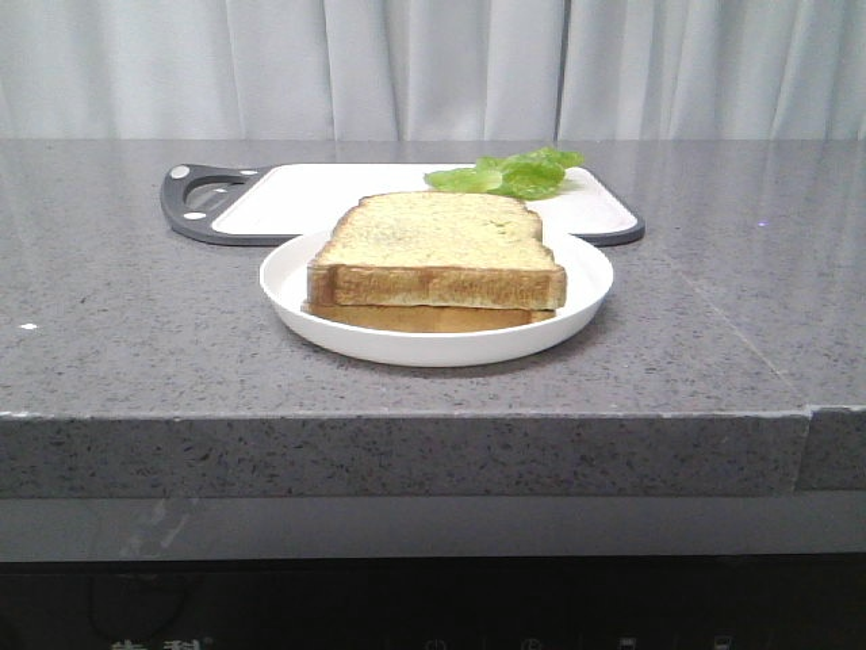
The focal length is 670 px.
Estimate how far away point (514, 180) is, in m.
0.548
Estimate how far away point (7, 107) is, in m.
0.832
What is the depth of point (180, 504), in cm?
29.9
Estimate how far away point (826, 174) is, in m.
0.894
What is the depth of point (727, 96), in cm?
85.9
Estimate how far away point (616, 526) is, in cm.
30.7
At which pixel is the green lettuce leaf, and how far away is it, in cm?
(527, 175), 54.5 cm
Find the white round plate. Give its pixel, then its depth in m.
(288, 268), 0.378 m
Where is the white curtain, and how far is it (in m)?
(71, 69), 0.819 m
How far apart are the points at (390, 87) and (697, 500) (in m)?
0.674
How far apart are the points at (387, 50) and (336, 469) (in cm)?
69.3
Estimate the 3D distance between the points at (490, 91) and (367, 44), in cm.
16.1
